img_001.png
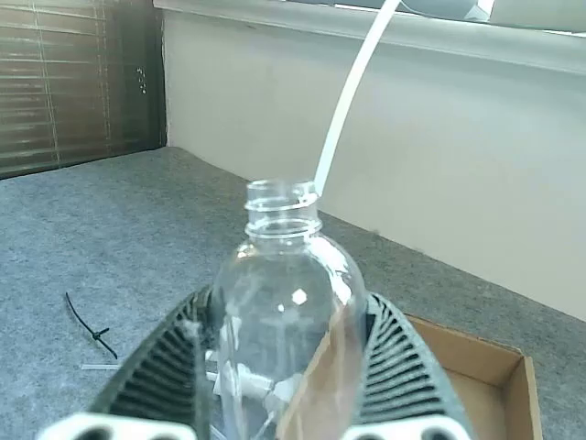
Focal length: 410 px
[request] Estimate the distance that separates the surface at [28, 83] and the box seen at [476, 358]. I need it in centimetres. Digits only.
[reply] 68.7
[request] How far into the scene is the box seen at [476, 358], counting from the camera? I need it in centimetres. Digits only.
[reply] 34.4
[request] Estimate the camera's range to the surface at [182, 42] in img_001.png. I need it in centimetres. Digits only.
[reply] 70.6
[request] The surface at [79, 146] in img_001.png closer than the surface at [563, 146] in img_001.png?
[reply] nope
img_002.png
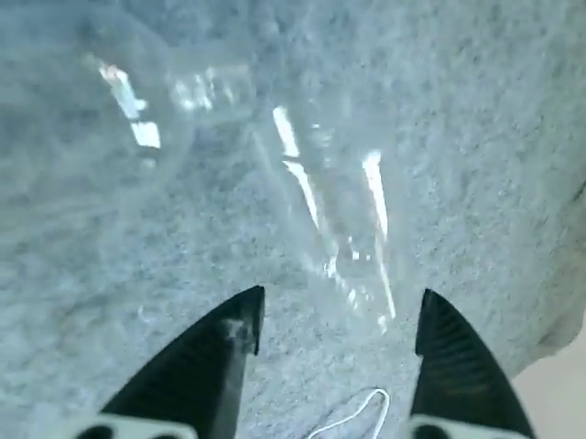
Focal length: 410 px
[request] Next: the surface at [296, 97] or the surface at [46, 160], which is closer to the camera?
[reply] surface at [46, 160]
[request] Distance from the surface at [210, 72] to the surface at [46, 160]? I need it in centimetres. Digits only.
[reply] 4.8
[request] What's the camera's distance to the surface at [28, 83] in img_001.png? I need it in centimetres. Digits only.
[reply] 60.9
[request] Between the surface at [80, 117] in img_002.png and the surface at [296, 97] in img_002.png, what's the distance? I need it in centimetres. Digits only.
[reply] 6.3
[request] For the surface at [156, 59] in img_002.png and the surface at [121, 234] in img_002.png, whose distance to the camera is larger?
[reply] surface at [121, 234] in img_002.png
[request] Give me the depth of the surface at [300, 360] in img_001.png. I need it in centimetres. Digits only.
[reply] 10.5
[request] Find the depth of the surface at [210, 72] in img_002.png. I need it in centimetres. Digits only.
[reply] 11.5
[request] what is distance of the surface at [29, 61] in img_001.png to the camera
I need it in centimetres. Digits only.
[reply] 60.0
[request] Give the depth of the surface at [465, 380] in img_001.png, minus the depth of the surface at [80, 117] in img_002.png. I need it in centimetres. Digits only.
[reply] 24.8
